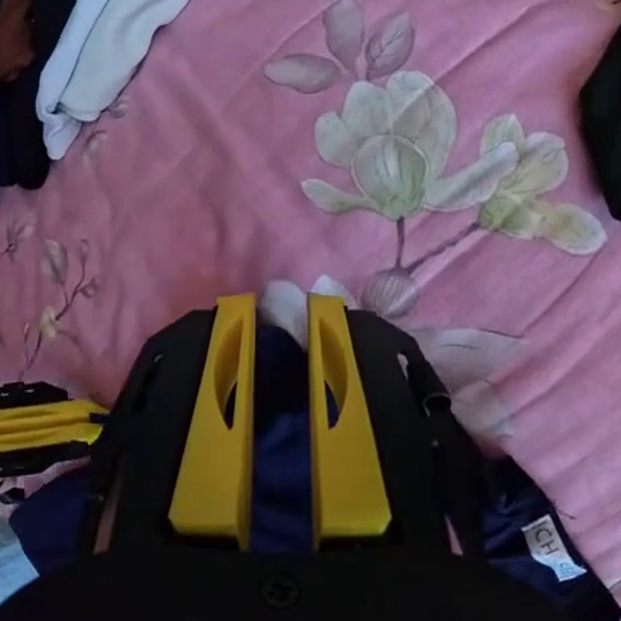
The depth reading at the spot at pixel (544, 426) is 16.8 cm.
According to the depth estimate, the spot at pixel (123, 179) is 26.1 cm from the camera.
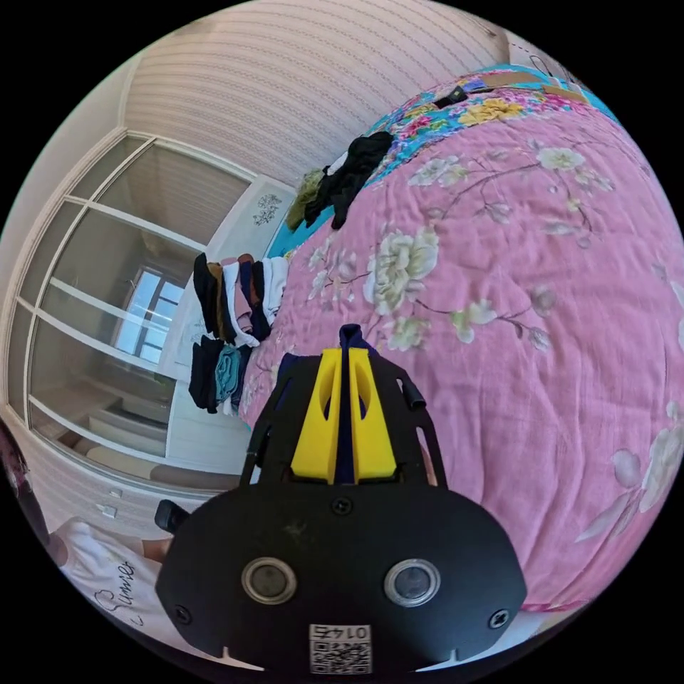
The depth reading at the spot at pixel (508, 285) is 17.2 cm.
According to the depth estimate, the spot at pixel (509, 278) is 17.2 cm from the camera.
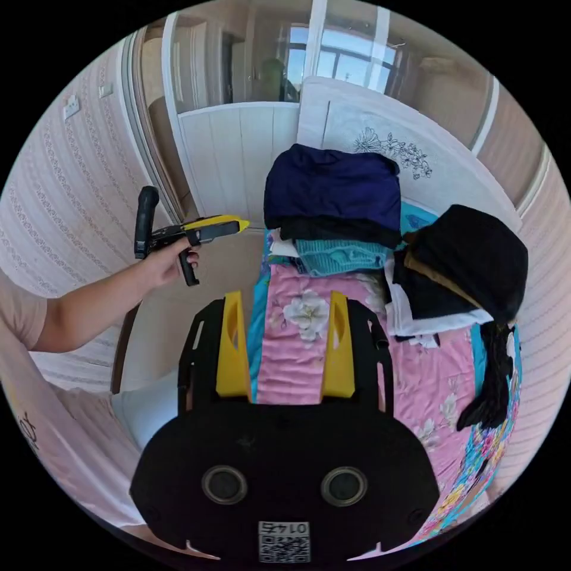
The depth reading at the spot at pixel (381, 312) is 34.4 cm.
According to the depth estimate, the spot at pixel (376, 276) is 38.4 cm from the camera.
